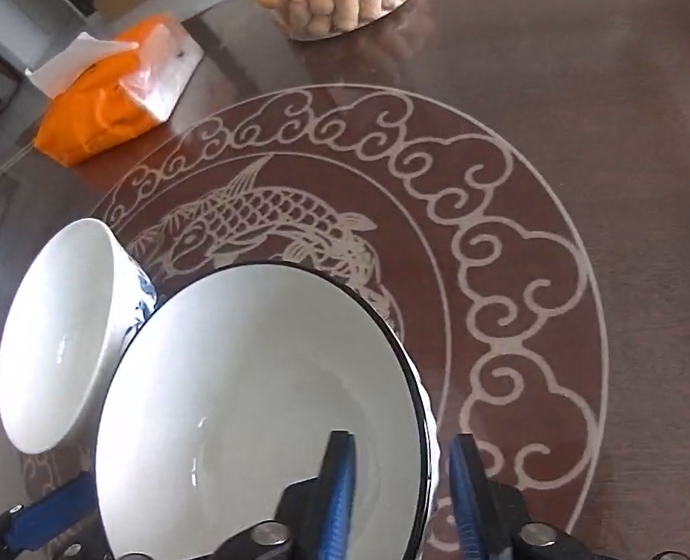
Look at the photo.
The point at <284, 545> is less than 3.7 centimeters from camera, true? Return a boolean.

False

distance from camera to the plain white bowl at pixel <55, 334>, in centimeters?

Approximately 21.7 centimeters.

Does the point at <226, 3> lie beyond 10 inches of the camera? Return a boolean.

True

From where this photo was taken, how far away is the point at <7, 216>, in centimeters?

Approximately 42.3 centimeters.

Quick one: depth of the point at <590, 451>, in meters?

Approximately 0.124 meters.

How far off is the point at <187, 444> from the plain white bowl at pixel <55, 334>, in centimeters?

Approximately 13.0 centimeters.

